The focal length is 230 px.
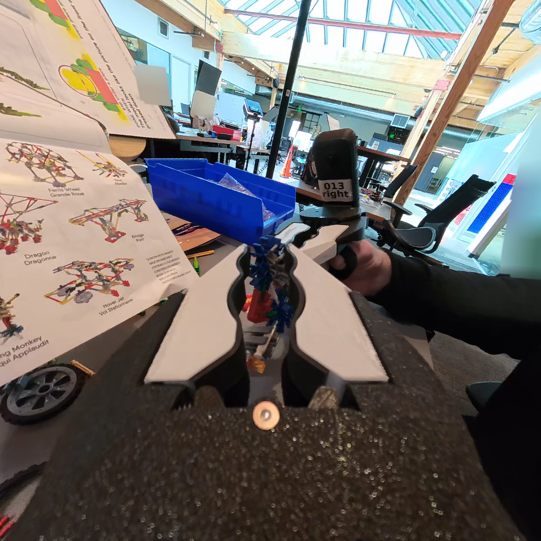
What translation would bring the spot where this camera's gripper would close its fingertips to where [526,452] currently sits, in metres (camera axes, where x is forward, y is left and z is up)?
(0.075, -0.256, -0.197)

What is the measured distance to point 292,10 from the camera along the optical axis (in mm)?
4887

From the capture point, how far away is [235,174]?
0.625m

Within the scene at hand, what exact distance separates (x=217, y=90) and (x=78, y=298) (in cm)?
289.6

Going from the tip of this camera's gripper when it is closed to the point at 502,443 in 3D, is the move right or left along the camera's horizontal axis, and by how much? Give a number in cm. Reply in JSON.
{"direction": "right", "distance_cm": 25.6}

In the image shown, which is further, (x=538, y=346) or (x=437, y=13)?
(x=437, y=13)

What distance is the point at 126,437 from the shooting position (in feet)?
0.167

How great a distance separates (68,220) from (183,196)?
0.361m

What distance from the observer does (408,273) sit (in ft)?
1.129

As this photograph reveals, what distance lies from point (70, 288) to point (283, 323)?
0.455ft

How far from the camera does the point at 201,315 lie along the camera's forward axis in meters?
0.083

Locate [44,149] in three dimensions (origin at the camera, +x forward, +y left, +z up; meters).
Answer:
(0.162, 0.161, 0.087)

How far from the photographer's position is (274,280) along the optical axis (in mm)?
161

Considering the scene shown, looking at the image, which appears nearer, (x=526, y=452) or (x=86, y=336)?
(x=86, y=336)

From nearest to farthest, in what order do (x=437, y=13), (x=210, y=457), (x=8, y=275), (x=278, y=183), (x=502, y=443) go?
(x=210, y=457), (x=8, y=275), (x=502, y=443), (x=278, y=183), (x=437, y=13)

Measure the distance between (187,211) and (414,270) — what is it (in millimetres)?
451

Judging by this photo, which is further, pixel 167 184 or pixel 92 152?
pixel 167 184

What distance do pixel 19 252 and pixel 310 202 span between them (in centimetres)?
171.5

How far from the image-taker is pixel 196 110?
2286 mm

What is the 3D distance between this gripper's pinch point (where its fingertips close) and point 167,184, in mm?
431

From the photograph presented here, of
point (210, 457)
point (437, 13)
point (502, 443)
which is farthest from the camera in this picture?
point (437, 13)

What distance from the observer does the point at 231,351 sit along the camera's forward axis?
0.069 m

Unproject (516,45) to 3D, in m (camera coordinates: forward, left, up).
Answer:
(3.723, -4.028, 3.691)

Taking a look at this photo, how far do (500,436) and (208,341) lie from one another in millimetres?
371

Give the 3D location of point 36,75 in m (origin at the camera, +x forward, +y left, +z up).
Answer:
(0.196, 0.201, 0.168)

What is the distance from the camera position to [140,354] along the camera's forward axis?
0.069 metres

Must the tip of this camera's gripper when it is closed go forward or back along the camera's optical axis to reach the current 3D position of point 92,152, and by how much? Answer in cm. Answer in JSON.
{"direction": "forward", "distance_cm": 4.1}
